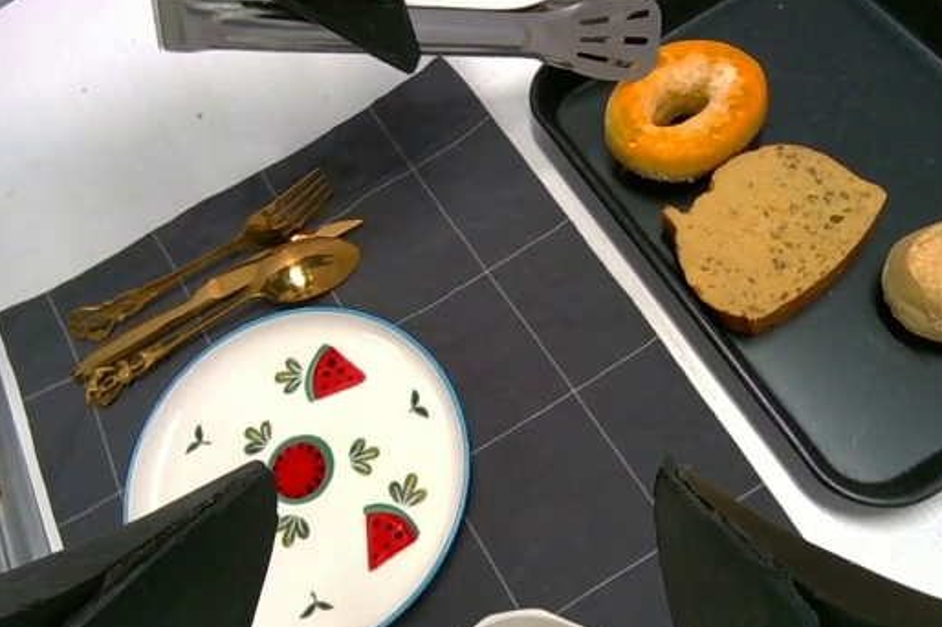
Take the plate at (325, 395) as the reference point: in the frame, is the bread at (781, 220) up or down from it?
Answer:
up
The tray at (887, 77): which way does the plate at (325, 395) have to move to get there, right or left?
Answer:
right
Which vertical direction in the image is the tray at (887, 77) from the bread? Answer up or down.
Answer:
up
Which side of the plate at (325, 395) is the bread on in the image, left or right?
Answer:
right
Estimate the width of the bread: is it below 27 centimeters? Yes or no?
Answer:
yes
